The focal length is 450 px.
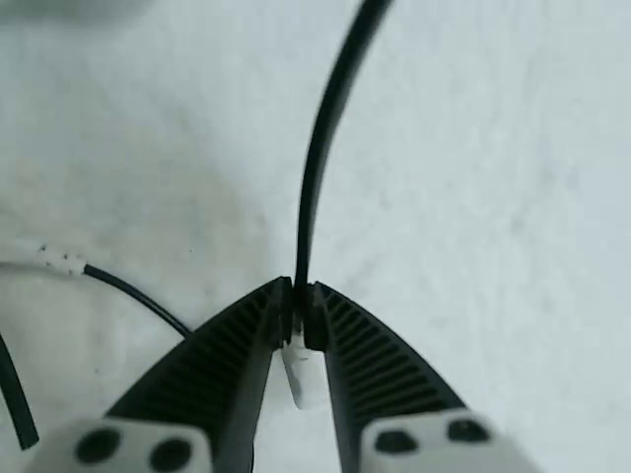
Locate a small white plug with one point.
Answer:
(303, 385)

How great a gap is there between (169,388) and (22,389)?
4.82 inches

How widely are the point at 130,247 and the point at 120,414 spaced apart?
0.093 meters

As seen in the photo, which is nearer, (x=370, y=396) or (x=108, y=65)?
(x=370, y=396)

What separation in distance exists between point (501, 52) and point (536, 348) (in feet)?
0.363

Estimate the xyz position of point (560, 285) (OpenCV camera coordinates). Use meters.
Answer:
(0.094, 0.021, 0.170)

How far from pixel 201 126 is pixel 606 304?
165 mm

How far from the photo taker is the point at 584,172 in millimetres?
163

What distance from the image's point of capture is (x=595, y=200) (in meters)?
0.165

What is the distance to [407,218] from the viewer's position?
165mm

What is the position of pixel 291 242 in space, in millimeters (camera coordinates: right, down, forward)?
(-7, 5, 166)

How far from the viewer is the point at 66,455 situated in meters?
0.070

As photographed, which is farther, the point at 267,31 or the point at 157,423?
the point at 267,31

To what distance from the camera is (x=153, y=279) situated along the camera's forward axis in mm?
167

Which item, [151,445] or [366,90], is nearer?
[151,445]

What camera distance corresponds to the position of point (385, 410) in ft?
0.280

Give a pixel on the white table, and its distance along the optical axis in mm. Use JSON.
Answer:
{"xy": [513, 197], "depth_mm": 164}

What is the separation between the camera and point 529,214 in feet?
0.542

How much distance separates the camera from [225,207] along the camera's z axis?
0.536 feet
